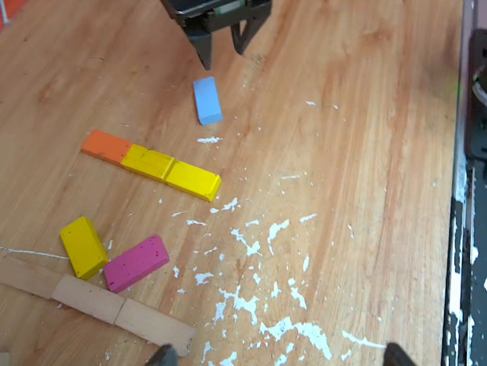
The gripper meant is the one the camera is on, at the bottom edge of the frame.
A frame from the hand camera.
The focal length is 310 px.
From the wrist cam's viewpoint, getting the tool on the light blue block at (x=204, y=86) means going up.
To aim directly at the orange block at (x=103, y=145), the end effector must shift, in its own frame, down.
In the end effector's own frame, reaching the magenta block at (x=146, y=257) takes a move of 0.14m to the left, 0.12m down and 0.19m forward.
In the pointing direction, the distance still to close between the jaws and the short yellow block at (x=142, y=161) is 0.28m.
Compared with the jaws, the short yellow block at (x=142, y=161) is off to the left.
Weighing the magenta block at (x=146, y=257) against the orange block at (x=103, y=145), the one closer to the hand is the magenta block.
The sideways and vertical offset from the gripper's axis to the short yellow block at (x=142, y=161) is 0.16m to the left and 0.06m down.
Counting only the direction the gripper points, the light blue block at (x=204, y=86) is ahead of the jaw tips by 0.36m.
